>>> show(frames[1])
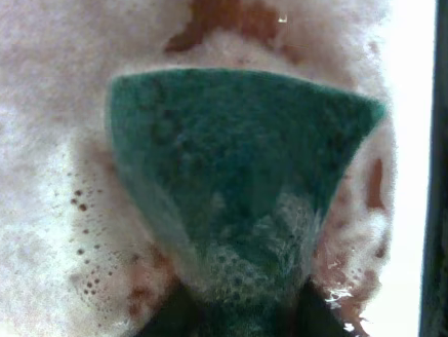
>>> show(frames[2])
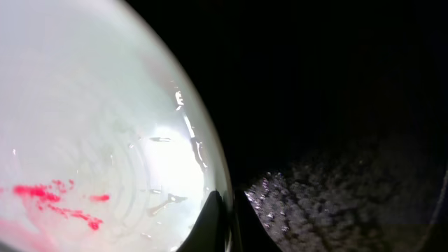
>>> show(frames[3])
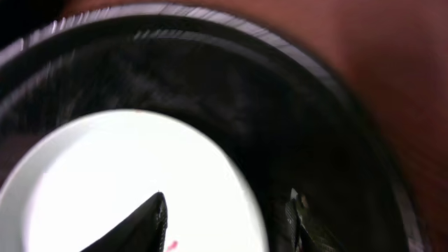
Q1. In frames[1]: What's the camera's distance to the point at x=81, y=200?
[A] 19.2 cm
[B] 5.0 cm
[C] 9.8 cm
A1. C

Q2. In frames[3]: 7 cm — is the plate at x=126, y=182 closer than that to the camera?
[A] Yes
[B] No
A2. B

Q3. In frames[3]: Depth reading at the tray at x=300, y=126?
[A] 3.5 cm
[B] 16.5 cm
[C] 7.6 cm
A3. B

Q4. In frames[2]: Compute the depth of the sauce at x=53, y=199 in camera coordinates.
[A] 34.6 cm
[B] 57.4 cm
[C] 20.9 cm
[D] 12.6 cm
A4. D

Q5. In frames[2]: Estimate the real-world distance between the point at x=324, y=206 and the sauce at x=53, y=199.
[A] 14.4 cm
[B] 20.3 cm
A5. A

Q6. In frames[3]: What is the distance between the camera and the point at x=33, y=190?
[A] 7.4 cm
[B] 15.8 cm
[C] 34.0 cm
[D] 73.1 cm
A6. B

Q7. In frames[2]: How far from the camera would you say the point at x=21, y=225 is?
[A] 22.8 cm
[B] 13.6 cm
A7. B

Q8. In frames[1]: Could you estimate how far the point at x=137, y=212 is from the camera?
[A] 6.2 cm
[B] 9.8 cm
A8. B

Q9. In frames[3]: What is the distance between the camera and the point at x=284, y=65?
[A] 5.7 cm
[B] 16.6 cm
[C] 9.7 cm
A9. B

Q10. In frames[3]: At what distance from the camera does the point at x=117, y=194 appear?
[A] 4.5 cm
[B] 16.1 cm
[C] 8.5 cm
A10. B

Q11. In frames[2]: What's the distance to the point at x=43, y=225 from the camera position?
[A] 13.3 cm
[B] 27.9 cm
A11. A

